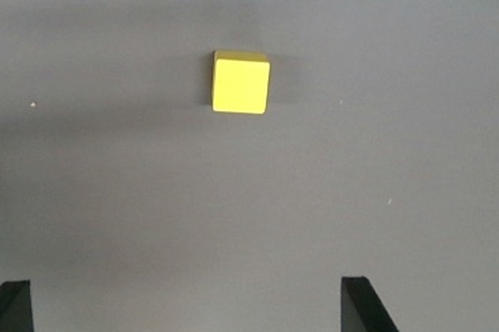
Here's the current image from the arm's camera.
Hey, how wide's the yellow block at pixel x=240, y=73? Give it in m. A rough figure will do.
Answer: 0.05
